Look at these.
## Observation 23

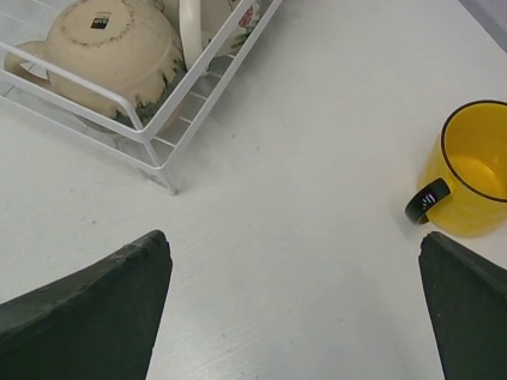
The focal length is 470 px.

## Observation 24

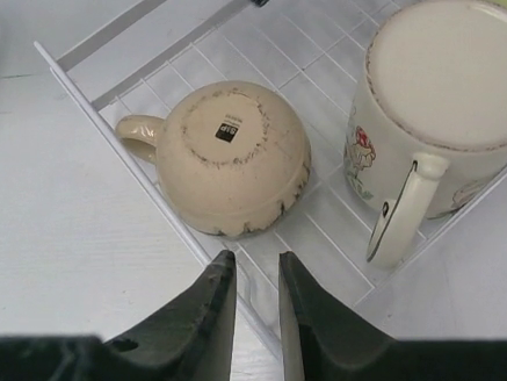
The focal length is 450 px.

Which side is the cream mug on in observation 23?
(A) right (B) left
(B)
